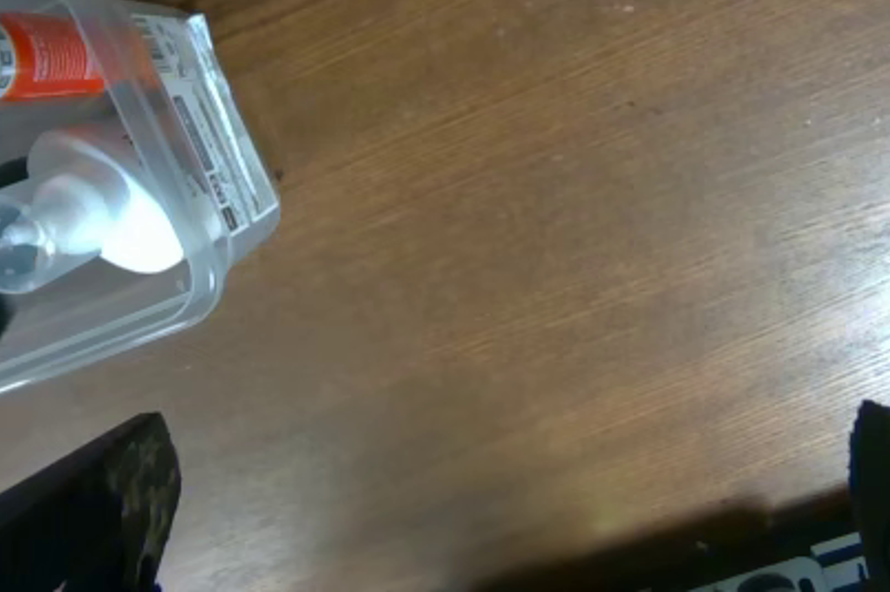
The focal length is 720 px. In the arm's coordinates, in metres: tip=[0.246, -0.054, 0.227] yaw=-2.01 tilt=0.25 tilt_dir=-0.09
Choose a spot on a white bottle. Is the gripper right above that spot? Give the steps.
White bottle: at (82, 213)
Where the gripper would land: (534, 167)
Gap right in the image ≈ -0.136 m
Gap up in the image ≈ 0.003 m
Image right, in the arm's axes = (cos(yaw), sin(yaw)) = (cos(-2.01), sin(-2.01)) = (-0.425, -0.905)
Image up, in the arm's axes = (-sin(yaw), cos(yaw)) = (0.905, -0.425)
Move = gap right · image right + gap up · image up = -0.136 · (-0.425, -0.905) + 0.003 · (0.905, -0.425) = (0.061, 0.122) m
Target = tip + move = (0.246, -0.054) + (0.061, 0.122) = (0.307, 0.068) m
Length of the move = √(0.061² + 0.122²) = 0.136 m
Lined up (within 0.02 m)? 0.136 ≥ 0.02, so no
